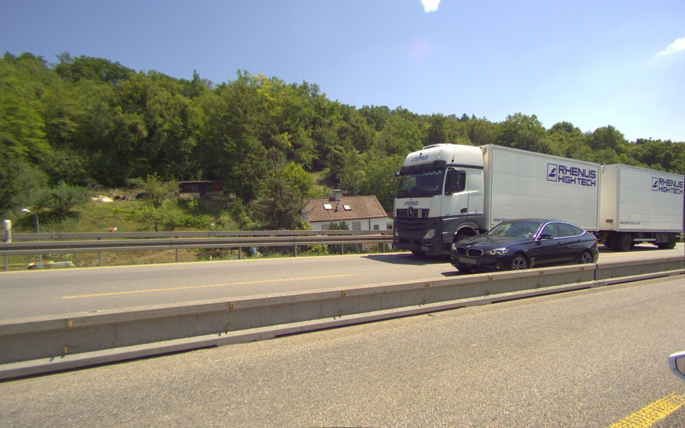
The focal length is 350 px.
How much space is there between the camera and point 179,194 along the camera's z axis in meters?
57.2

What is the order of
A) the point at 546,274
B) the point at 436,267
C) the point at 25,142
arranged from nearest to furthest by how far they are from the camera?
the point at 546,274, the point at 436,267, the point at 25,142

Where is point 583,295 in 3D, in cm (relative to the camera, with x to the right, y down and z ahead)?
(452, 144, 665)

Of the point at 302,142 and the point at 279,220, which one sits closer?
the point at 279,220

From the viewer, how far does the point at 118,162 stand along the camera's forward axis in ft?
192

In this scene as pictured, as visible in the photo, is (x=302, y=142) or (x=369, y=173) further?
(x=302, y=142)

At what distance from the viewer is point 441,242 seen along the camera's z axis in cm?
1220

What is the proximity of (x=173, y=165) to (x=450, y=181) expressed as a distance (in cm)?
6090

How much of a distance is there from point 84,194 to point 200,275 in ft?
162

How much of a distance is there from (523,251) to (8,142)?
66.1m

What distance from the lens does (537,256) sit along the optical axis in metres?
8.96

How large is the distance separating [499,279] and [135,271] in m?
8.11

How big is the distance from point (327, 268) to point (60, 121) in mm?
69304

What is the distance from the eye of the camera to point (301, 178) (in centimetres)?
5353

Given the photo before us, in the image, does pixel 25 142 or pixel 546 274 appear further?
pixel 25 142

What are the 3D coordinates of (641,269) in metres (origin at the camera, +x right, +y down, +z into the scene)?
(7.89, 1.36, 9.35)

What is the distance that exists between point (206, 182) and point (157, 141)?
48.2 ft

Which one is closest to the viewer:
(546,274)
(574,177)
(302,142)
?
(546,274)

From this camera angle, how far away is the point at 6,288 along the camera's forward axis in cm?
656

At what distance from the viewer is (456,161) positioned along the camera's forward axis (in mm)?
12034

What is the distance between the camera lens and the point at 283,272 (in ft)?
28.3

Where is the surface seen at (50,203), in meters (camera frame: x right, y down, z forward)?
(-35.76, -1.57, 42.57)

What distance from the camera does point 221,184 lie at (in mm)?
60401
